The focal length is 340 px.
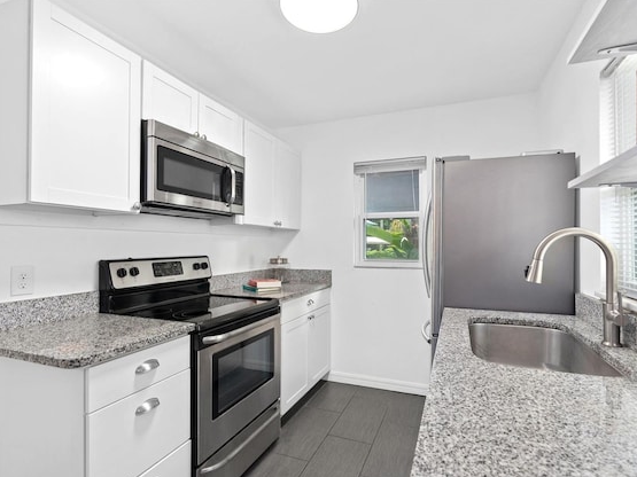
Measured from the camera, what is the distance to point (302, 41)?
2009 millimetres

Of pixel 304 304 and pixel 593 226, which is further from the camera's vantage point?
pixel 304 304

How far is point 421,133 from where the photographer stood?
303 centimetres

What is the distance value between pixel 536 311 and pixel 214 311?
1.71m

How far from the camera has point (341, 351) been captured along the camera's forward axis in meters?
3.24

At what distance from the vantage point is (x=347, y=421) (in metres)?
2.52

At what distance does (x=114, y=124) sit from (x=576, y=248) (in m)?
2.36

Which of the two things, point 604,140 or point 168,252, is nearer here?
point 604,140

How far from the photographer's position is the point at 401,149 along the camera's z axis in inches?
122

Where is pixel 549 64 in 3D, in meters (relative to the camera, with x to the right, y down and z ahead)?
(1.53, -1.15, 2.26)

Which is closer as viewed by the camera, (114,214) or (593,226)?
(593,226)

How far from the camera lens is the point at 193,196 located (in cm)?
198

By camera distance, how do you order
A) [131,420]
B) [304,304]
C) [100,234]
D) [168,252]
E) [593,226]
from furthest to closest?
[304,304] > [168,252] > [100,234] > [593,226] > [131,420]

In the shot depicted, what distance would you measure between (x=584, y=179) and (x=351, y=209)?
2.41 m

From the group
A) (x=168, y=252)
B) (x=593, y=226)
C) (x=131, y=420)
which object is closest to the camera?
(x=131, y=420)

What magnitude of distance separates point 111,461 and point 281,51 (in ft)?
7.18

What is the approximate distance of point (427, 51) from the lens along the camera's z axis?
2.10 m

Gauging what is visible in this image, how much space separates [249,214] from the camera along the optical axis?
2.59m

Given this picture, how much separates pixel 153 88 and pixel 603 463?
7.02ft

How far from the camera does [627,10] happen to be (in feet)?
2.28

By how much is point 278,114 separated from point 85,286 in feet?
6.98

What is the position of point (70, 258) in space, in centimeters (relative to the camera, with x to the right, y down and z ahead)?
(-122, 10, 172)

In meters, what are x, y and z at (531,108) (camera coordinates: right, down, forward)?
(1.69, -1.03, 2.68)
